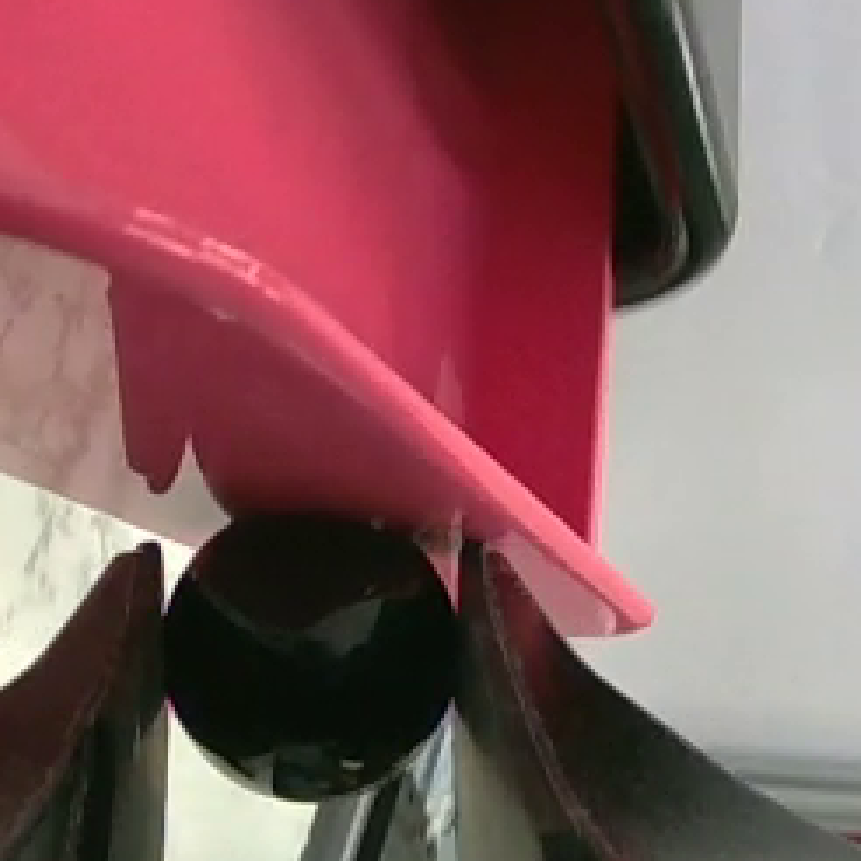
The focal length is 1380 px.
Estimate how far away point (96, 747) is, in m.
0.093
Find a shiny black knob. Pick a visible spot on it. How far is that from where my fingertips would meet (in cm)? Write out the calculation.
Where the fingertips would meet: at (320, 580), depth ≈ 14.9 cm
Shiny black knob: at (309, 628), depth ≈ 12.7 cm
Forward = object depth - fingertip depth = 12.7 - 14.9 = -2.2 cm
Right of the fingertips ≈ -0.1 cm
Down from the fingertips ≈ 0.2 cm
Total distance = √(forward² + right² + down²) = √((-2.2)² + (-0.1)² + 0.2²) = 2.2 cm
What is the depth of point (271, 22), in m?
0.179
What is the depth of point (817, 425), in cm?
68.6
